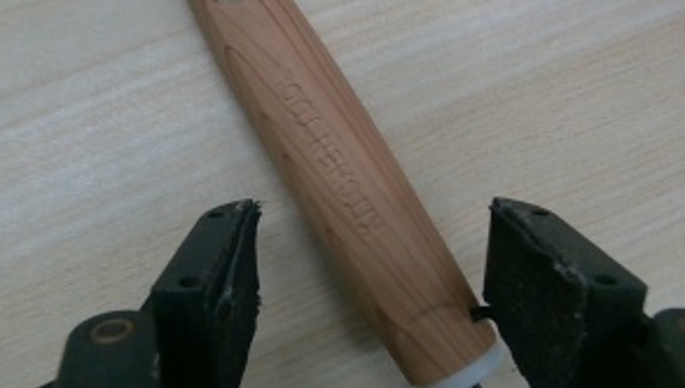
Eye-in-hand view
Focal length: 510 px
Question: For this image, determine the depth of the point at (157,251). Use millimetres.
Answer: ~124 mm.

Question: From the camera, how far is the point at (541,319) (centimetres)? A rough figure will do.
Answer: ~8 cm.

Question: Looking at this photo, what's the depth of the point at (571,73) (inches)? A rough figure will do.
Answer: ~6 in.

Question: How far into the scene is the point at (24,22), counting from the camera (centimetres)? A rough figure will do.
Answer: ~12 cm.

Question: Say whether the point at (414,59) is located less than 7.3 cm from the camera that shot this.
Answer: No.

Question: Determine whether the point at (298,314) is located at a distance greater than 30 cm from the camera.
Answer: No.

